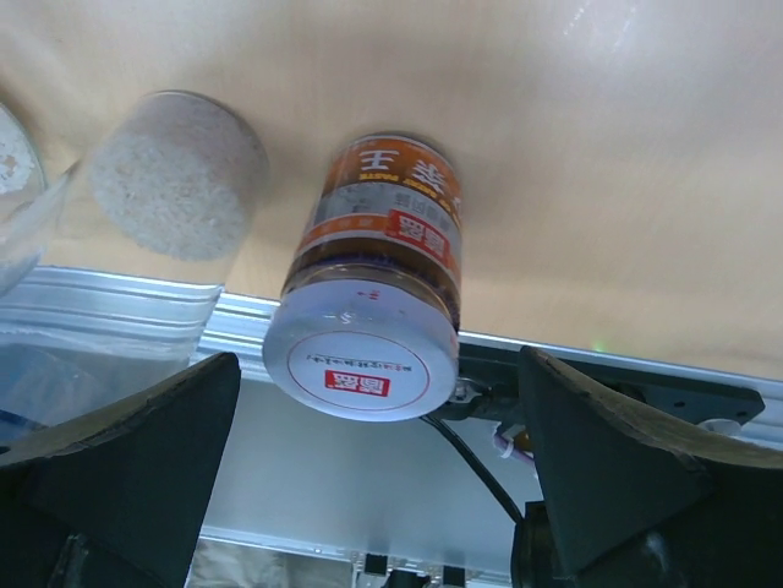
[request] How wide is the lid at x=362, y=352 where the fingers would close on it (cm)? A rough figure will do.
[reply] Roughly 6 centimetres.
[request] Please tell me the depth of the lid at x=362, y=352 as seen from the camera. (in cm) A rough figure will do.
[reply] Roughly 14 centimetres.
